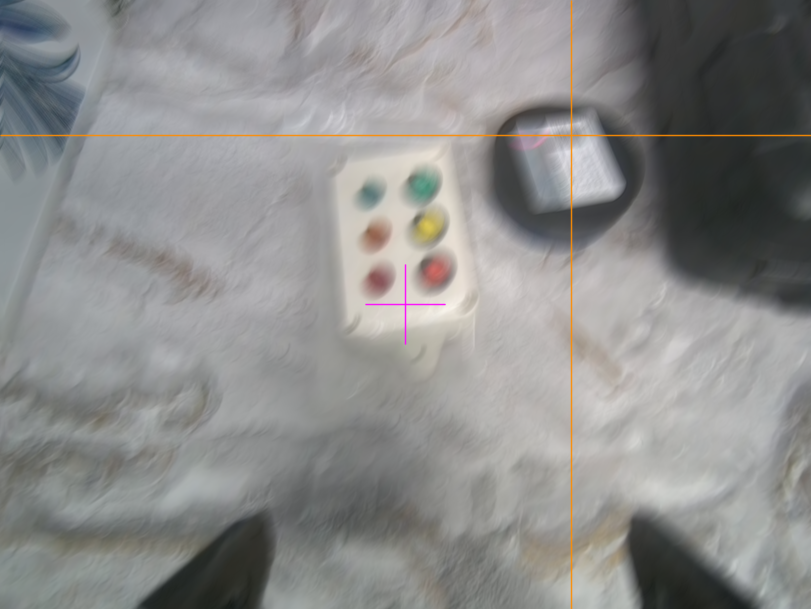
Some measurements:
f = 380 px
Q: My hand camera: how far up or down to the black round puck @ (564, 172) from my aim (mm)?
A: 63 mm up
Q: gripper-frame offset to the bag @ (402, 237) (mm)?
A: 20 mm left, then 42 mm up, then 108 mm forward
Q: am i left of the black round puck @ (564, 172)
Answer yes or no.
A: Yes
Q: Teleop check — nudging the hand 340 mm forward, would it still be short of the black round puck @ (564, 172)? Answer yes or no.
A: No
